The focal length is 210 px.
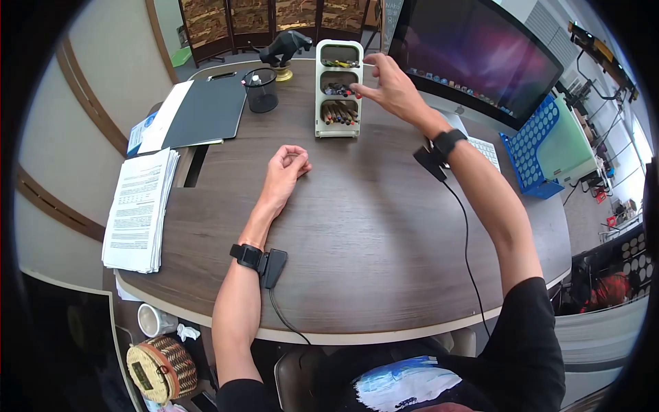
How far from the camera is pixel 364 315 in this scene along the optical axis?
0.36 m

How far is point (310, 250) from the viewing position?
1.234ft

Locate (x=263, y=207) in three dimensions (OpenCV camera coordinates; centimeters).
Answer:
(-12.3, -0.3, 33.6)

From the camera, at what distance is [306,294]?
350 millimetres

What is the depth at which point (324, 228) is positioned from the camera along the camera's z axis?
1.306ft

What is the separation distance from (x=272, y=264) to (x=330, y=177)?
22.4cm

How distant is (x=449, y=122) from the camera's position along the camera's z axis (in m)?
0.59

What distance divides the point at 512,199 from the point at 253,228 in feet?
1.33

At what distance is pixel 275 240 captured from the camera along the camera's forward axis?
37.4cm

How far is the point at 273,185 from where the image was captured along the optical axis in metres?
0.35

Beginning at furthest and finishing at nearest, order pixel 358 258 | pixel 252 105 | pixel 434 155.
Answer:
pixel 252 105, pixel 358 258, pixel 434 155

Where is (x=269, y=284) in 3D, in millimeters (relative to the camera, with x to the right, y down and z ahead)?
(-116, 128, 334)

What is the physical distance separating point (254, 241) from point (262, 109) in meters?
0.38

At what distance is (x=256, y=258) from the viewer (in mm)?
320

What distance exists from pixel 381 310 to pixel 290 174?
0.30m

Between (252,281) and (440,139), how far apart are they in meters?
0.38

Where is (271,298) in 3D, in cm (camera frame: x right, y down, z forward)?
(-11.5, 15.5, 33.4)

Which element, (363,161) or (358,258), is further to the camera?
(363,161)

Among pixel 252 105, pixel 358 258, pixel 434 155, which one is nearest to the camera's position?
pixel 434 155

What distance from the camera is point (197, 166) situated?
0.49 meters

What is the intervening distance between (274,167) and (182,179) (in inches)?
12.13

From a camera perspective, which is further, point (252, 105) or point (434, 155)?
point (252, 105)

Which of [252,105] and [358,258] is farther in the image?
[252,105]
